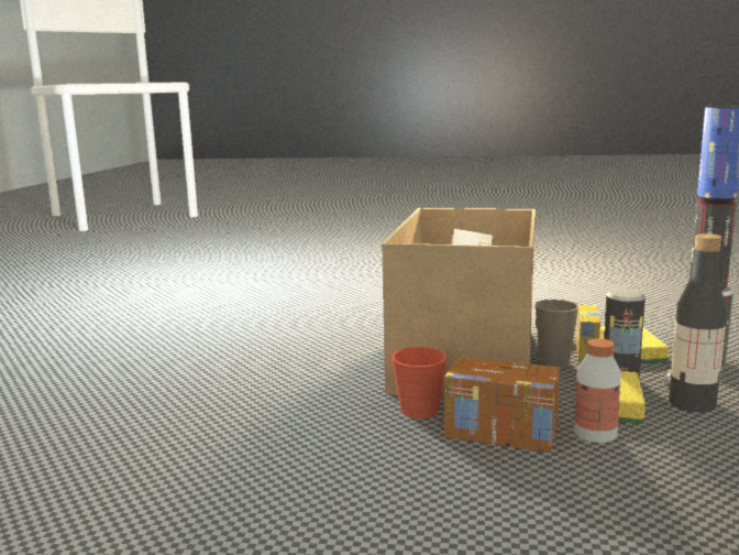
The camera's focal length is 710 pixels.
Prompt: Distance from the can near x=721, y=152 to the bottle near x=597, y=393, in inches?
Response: 16.1 inches

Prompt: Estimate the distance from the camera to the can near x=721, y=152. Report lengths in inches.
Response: 39.3 inches

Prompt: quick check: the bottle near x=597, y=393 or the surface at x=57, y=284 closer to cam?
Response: The bottle near x=597, y=393

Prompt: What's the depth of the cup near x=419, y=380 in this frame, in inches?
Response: 36.3 inches

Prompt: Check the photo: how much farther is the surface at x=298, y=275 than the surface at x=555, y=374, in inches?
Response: 32.6 inches

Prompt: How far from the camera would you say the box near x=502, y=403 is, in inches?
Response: 33.6 inches

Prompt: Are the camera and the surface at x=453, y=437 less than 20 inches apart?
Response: No

